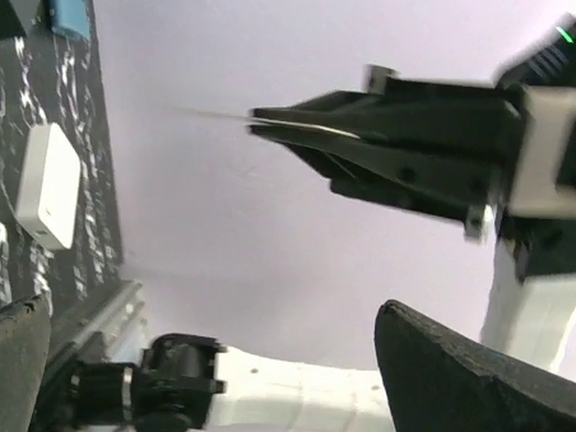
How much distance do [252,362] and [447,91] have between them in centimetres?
31.7

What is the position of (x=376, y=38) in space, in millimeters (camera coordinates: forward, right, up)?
(754, 113, 232)

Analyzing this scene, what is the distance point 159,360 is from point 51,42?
13.41 inches

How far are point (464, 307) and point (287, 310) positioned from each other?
0.822 ft

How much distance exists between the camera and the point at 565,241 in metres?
0.333

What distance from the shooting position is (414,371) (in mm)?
121

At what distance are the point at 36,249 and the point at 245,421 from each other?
0.819ft

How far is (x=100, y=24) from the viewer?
73.8cm

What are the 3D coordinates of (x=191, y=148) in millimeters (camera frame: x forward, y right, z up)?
(769, -137, 94)

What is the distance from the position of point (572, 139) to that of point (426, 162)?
6.7cm

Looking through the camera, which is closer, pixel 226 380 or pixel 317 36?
pixel 226 380

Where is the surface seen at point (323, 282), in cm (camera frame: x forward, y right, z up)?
(80.6, 4.8, -9.6)

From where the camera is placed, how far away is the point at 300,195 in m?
0.784

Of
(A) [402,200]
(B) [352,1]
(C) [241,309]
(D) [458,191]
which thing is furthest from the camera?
(C) [241,309]

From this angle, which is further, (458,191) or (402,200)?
(402,200)

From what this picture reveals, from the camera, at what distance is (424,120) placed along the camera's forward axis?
28.2 cm

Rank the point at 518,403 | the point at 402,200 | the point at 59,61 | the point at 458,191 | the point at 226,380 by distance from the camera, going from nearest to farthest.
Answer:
the point at 518,403, the point at 458,191, the point at 402,200, the point at 226,380, the point at 59,61

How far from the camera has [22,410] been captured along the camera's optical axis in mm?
121

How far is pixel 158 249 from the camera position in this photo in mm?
793

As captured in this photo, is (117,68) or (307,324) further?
(307,324)

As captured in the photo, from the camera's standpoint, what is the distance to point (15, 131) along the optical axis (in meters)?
0.452

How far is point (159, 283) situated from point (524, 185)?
0.614 m

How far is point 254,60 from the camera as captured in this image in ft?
2.470
